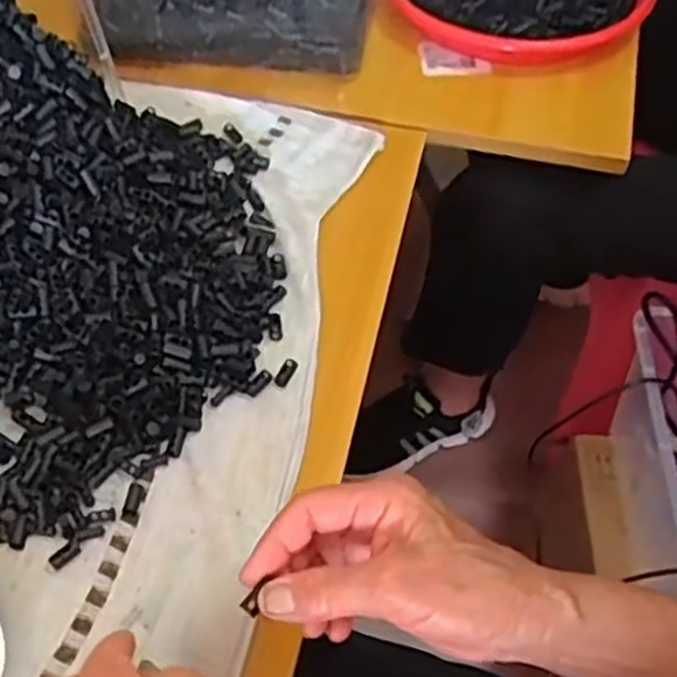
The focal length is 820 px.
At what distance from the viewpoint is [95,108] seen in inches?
23.40

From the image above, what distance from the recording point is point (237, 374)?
520 millimetres

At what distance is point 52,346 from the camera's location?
50.7 cm

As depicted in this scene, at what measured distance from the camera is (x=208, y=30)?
715 millimetres

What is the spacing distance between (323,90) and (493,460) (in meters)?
0.551

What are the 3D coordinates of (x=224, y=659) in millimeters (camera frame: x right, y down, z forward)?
(-58, 165, 405)

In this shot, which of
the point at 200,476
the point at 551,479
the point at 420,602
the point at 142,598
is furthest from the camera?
the point at 551,479

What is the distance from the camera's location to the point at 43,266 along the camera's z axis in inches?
20.54

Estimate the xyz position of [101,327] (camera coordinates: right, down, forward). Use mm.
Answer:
(-146, -7, 499)

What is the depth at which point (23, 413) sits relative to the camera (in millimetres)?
492

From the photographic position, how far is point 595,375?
106.3 cm

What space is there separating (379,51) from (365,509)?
0.514m

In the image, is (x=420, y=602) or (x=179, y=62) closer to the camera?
(x=420, y=602)

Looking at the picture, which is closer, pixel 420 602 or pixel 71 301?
pixel 420 602

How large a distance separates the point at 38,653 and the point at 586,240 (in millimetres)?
584

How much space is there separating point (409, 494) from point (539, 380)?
84.2 centimetres

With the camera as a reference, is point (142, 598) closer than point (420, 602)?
No

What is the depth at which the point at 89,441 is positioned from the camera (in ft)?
1.549

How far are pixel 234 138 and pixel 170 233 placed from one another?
13.5 cm

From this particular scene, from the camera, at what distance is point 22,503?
45.1cm

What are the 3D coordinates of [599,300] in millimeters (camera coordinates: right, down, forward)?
(322, -44, 1083)

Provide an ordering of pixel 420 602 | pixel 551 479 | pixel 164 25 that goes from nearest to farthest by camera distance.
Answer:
pixel 420 602, pixel 164 25, pixel 551 479
